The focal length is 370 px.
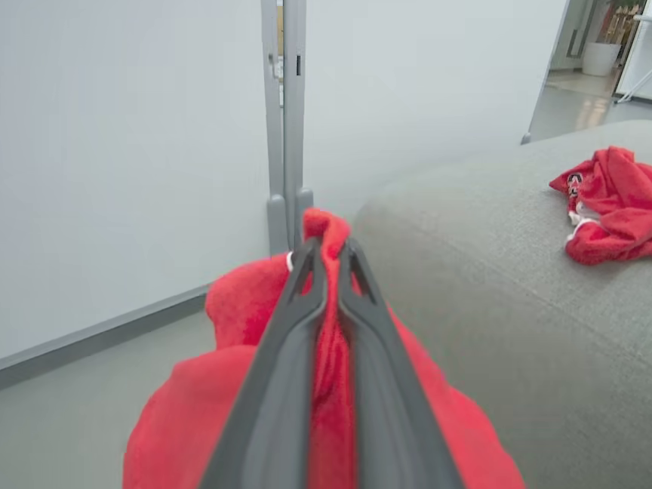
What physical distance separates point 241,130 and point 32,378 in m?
0.57

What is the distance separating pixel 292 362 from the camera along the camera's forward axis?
0.231 ft

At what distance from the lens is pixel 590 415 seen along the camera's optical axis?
12.97 inches

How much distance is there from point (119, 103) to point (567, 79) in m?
4.94

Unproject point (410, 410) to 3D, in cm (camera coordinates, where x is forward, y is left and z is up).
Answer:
(6.2, -1.4, -2.8)

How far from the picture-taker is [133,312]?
67.2 cm

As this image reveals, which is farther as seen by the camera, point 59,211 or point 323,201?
point 323,201

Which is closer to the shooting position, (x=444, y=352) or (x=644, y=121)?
(x=444, y=352)

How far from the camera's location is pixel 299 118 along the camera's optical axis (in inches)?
27.74

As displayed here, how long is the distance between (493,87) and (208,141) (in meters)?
0.84

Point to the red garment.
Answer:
(176, 422)

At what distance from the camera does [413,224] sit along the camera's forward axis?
0.49 metres

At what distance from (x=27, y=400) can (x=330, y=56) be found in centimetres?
79.7

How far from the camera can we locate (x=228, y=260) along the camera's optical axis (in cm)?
75.1

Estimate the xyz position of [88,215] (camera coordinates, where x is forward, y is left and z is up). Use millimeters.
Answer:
(551, 363, 45)

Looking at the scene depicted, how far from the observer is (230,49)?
1.868ft

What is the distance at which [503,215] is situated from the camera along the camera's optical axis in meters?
0.46

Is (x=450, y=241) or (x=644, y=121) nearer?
(x=450, y=241)
